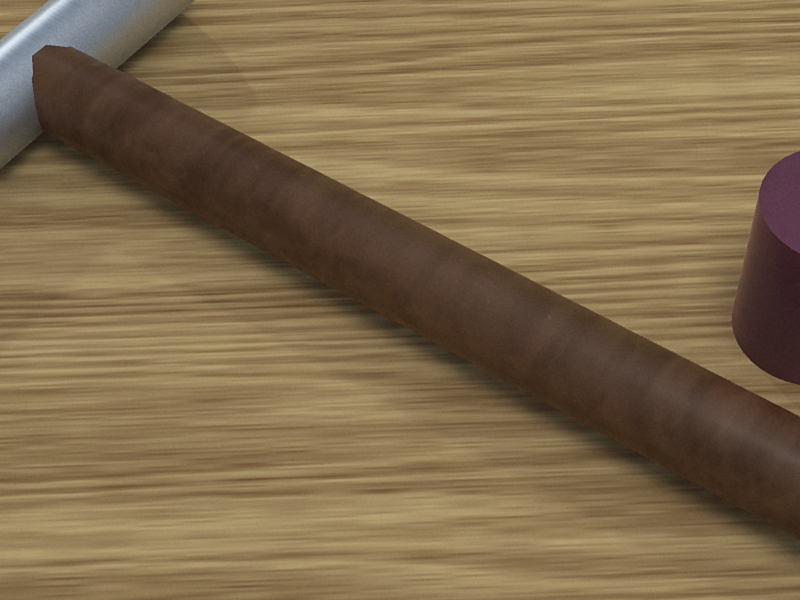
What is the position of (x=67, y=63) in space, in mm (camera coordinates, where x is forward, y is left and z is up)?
(438, 90, 64)

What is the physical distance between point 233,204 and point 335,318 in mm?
39

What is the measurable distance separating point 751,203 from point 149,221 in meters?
0.16

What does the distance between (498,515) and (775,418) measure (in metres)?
0.07

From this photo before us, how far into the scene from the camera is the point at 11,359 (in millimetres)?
407

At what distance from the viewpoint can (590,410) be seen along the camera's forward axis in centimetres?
37.5

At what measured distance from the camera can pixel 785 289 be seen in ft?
1.23

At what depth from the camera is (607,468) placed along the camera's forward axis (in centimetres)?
38.3

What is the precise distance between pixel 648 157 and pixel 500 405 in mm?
94

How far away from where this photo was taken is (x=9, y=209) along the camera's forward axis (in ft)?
1.44

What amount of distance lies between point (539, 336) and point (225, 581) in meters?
0.09

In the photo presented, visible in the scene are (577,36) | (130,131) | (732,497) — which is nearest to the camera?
(732,497)

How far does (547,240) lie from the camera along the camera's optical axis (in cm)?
42.8

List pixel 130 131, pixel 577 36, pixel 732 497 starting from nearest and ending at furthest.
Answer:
pixel 732 497 < pixel 130 131 < pixel 577 36

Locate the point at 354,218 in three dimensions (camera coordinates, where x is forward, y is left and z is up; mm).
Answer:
(400, 11, 20)

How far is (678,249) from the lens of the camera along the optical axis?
1.395 feet

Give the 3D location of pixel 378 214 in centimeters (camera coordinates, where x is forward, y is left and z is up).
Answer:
(40.1, 0.5, 2.1)

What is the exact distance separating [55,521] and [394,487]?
0.261ft

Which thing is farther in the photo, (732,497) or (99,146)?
(99,146)

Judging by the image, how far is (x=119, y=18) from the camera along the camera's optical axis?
0.46m

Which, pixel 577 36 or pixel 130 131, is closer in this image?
pixel 130 131

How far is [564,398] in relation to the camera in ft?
1.24
